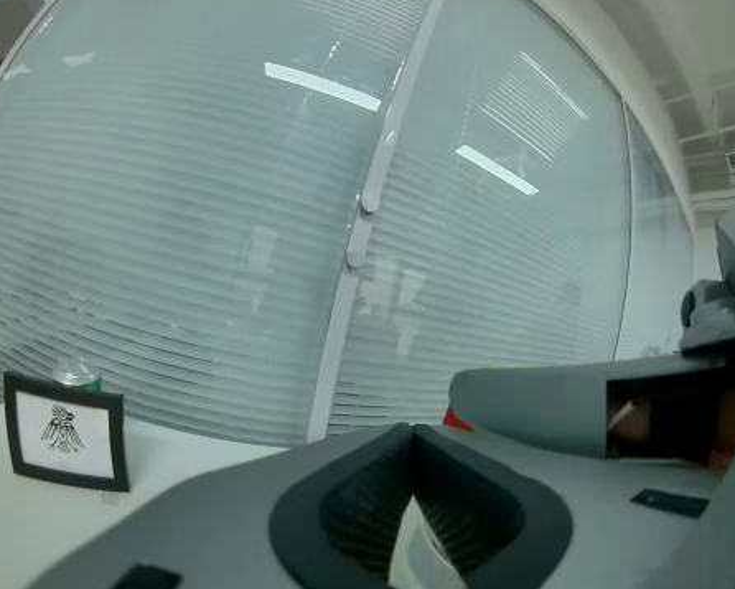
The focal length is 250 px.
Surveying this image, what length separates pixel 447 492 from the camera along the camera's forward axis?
0.072 meters

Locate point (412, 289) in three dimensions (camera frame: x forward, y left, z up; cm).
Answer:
(44.6, -8.2, 0.9)

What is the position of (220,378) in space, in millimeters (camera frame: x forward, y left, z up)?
(373, 243, -134)

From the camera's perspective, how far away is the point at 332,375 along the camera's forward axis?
0.400 meters

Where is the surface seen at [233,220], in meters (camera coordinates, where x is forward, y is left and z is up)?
(0.368, 0.212, 0.115)

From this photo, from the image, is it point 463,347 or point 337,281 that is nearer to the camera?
point 337,281

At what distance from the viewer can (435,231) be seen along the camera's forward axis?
0.451 metres

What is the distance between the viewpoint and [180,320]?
0.354 m

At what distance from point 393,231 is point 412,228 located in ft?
0.131

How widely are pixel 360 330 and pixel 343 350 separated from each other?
4.4 cm

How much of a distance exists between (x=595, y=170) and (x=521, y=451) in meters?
1.018

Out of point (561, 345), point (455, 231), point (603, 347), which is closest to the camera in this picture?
point (455, 231)

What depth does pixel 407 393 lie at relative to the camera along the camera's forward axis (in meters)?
0.456

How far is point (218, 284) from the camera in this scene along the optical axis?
36.8 cm

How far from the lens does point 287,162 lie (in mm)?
382

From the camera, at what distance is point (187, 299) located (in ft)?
1.168

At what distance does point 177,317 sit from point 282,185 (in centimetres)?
26.6

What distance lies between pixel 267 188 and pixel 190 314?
0.754ft

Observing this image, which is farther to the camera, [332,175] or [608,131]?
[608,131]

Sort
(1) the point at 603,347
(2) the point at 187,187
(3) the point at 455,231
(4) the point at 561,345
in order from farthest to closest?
(1) the point at 603,347
(4) the point at 561,345
(3) the point at 455,231
(2) the point at 187,187

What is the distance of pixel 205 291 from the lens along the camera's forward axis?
14.29 inches

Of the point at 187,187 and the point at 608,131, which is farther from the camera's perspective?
the point at 608,131

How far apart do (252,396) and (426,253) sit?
0.394 metres
